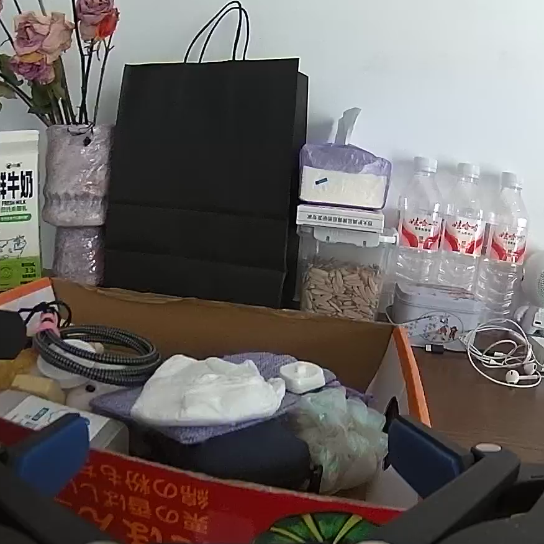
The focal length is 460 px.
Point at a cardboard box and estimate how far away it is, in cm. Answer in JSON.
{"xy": [140, 501], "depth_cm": 17.7}
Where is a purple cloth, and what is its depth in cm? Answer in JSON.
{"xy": [116, 403], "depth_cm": 25.5}
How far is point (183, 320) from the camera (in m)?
0.400
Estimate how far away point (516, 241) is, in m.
0.534
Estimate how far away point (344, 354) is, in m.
0.373
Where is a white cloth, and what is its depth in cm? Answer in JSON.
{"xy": [189, 392], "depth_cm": 22.3}
